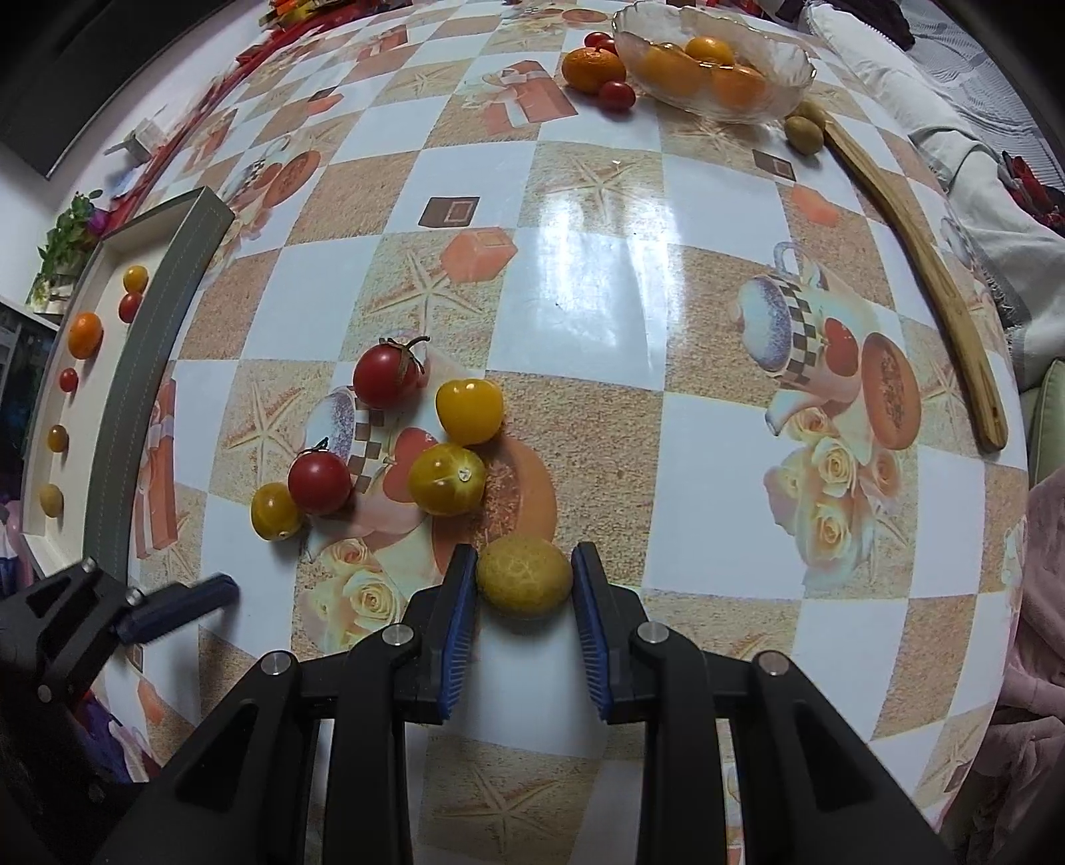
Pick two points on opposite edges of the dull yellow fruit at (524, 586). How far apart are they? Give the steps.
Actual span ≈ 2.4 cm
Edge pixels: (524, 533), (524, 617)
Apparent span = 617 - 533 = 84 px
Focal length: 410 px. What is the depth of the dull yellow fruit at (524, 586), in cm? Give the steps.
Distance from the camera = focal length × actual span / apparent span = 410 × 2.4 / 84 = 11.7 cm
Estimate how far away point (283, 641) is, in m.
0.133
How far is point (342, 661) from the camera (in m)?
0.074
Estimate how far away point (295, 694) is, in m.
0.061
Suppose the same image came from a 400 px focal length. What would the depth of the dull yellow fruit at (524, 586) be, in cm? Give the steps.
Distance from the camera = focal length × actual span / apparent span = 400 × 2.4 / 84 = 11.4 cm
